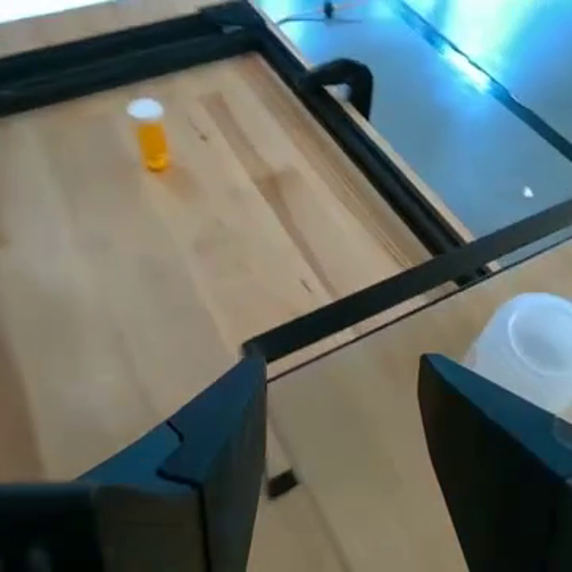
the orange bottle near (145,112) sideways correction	14 centimetres to the left
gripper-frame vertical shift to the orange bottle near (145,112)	4 centimetres up
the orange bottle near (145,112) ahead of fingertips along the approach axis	35 centimetres
